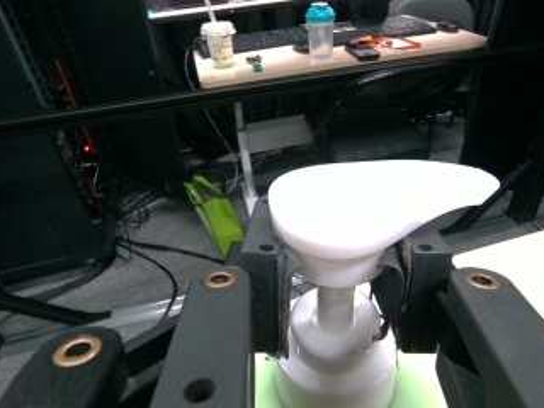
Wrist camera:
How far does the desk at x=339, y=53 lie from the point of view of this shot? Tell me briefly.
1.198 m from the camera.
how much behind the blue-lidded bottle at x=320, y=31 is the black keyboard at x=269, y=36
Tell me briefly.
The black keyboard at x=269, y=36 is farther by 0.321 m.
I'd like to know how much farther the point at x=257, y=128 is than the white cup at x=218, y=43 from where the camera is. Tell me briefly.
It's 0.503 m deeper.
